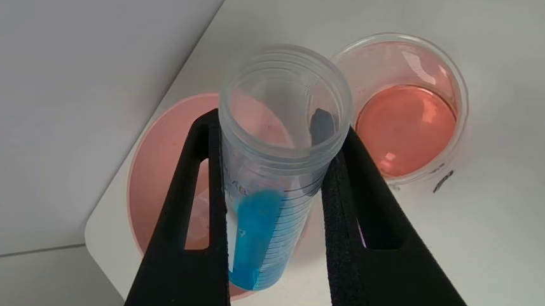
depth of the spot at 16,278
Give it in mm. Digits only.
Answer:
404
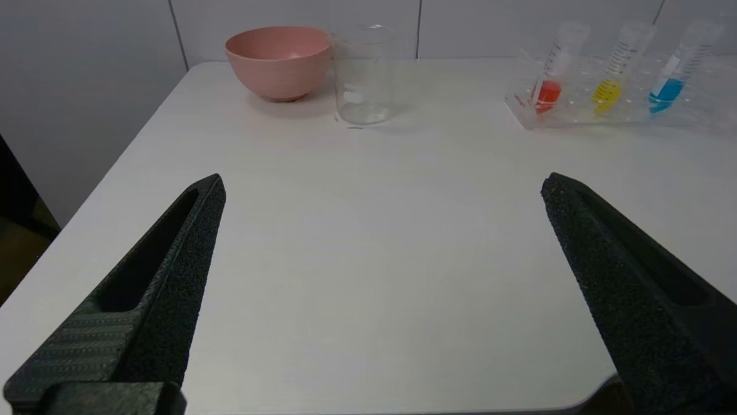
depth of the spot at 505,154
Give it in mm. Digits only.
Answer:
467
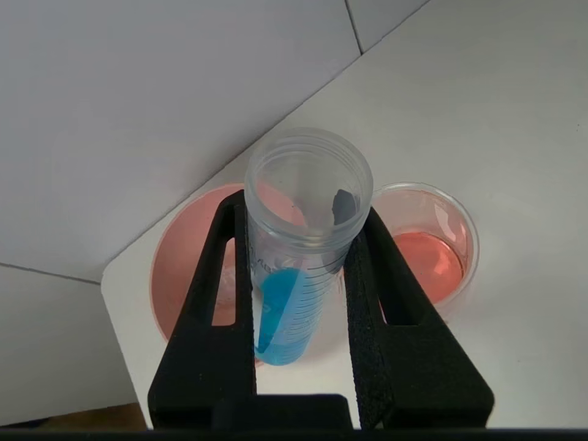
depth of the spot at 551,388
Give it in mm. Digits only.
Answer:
287
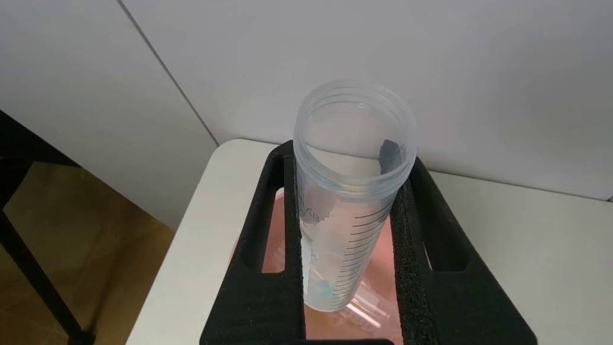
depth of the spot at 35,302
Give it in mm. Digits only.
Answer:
1248
